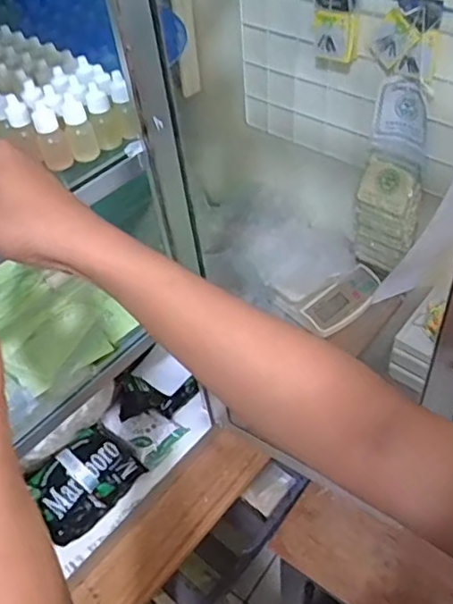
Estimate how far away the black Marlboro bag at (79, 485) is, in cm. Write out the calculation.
Opposite edges: (43, 519), (129, 445)
Physical size ≈ 13.9 cm
Size in pixels = √((129 − 43)² + (519 − 445)²) = 113 px
Focal length ≈ 570 px
Depth = focal length × physical size / size in pixels = 570 × 13.9 / 113 = 70.1 cm
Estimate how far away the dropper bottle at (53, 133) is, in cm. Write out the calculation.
Opposite edges: (36, 103), (63, 170)
Physical size ≈ 6.0 cm
Size in pixels = √((63 − 36)² + (170 − 103)²) = 72 px
Depth = focal length × physical size / size in pixels = 570 × 6.0 / 72 = 47.5 cm
